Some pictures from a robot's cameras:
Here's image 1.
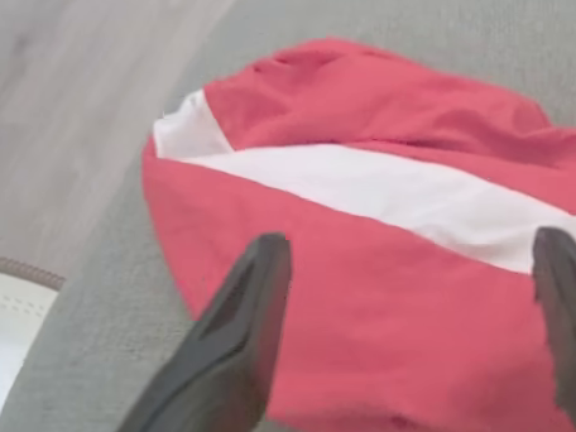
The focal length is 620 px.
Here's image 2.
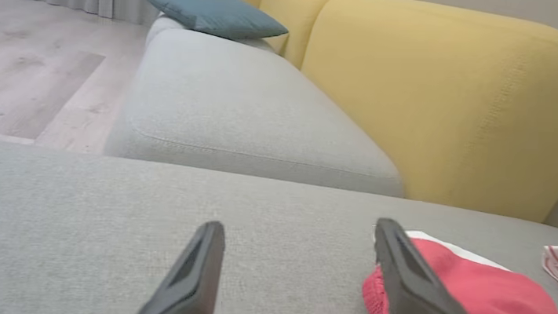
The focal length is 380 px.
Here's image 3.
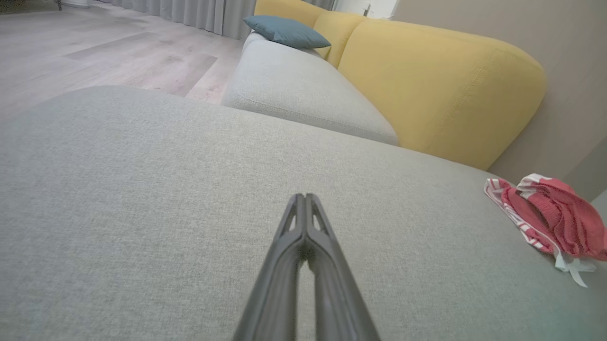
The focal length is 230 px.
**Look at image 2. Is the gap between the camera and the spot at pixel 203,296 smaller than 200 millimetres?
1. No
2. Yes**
2. Yes

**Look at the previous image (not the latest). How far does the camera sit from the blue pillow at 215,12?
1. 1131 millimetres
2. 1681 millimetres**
2. 1681 millimetres

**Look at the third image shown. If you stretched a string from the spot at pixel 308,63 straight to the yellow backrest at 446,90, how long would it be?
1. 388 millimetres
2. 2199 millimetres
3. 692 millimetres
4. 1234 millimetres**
3. 692 millimetres

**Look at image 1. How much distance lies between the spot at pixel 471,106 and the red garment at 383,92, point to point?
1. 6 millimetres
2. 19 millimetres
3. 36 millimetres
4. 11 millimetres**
3. 36 millimetres

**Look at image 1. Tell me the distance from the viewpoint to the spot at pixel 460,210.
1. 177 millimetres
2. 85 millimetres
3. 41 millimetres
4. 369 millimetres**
1. 177 millimetres

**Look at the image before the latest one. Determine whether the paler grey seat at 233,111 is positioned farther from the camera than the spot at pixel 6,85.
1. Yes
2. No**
2. No

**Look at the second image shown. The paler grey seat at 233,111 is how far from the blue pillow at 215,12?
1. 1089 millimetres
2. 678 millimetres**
1. 1089 millimetres

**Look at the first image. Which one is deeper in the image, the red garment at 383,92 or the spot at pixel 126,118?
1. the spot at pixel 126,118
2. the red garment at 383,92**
1. the spot at pixel 126,118

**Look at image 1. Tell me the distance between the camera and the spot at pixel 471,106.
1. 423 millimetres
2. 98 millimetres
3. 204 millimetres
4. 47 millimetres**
3. 204 millimetres

